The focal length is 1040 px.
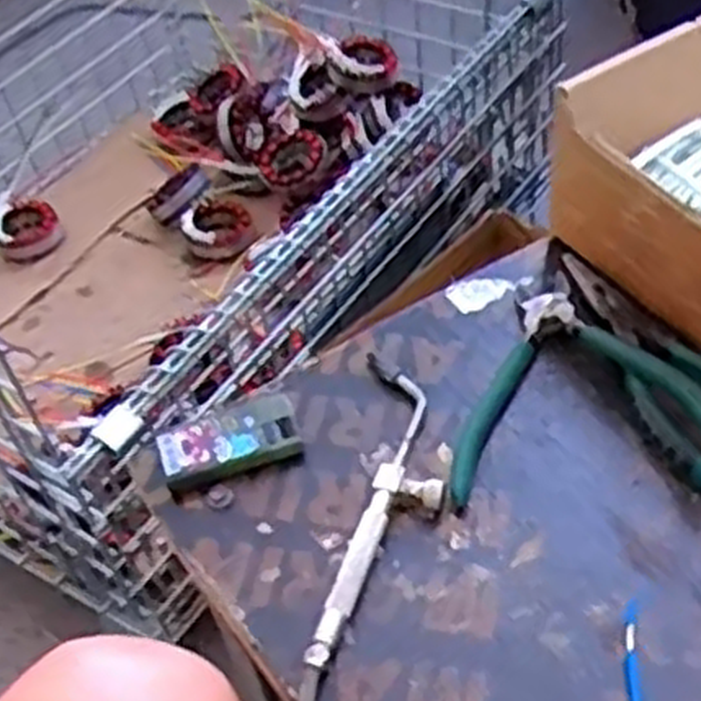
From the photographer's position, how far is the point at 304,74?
1404 mm

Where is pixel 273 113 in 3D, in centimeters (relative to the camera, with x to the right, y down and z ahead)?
(-10.2, -31.4, 143.9)

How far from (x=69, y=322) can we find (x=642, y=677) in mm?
1030

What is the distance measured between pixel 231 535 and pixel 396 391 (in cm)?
11.0

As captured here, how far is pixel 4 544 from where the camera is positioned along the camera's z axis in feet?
3.559

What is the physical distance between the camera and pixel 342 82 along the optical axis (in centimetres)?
135.4

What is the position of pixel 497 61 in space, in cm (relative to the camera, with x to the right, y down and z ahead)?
(15.8, -30.6, 114.1)

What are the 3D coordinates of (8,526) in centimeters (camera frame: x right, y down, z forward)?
(-35.3, 18.3, 107.9)

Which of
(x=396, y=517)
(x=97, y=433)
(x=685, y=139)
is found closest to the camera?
(x=396, y=517)

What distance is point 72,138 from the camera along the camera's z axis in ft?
5.033

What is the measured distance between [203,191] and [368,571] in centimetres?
97.1

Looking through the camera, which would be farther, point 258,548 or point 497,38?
point 497,38

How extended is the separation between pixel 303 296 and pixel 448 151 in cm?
26.1

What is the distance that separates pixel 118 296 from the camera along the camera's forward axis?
4.288 feet

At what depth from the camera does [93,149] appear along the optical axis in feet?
5.113

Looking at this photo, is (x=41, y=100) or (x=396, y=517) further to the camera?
(x=41, y=100)

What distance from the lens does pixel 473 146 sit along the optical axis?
1149 mm

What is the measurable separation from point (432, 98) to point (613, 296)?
57.0cm

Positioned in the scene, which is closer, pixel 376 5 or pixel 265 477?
pixel 265 477

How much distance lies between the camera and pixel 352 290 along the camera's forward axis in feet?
3.442

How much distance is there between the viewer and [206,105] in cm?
148.1

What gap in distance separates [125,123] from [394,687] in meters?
1.252

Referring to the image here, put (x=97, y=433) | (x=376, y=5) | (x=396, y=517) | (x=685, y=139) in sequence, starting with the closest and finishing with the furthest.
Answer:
1. (x=396, y=517)
2. (x=685, y=139)
3. (x=97, y=433)
4. (x=376, y=5)
